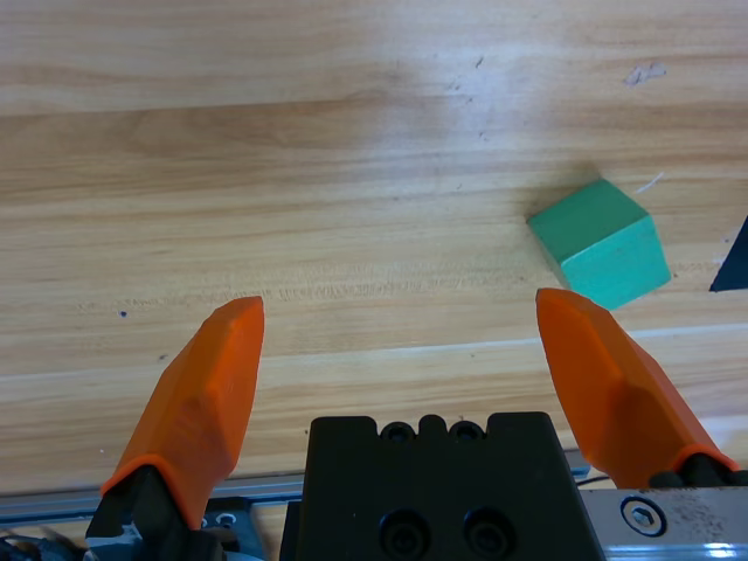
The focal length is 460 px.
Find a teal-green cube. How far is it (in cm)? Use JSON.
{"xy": [598, 239], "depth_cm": 19.0}
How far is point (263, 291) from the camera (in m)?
0.238
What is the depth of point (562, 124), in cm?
20.0
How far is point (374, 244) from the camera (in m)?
0.228
